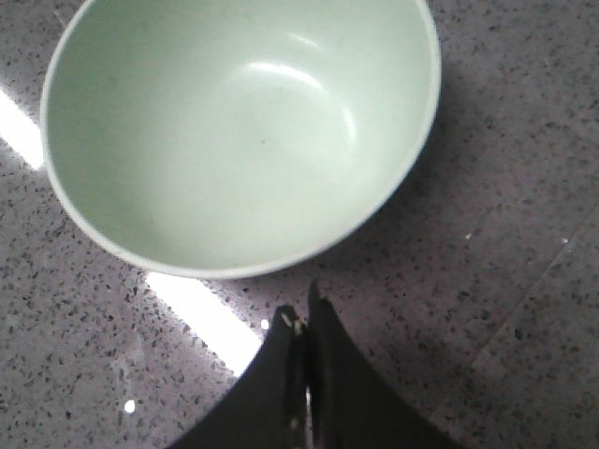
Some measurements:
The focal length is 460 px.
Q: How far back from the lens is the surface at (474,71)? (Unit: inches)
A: 7.4
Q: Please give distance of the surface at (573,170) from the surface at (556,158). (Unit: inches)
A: 0.3
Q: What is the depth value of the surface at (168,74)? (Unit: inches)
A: 7.5
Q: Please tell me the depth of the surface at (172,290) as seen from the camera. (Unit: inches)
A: 7.2
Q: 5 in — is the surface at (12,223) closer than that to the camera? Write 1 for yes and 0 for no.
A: 0
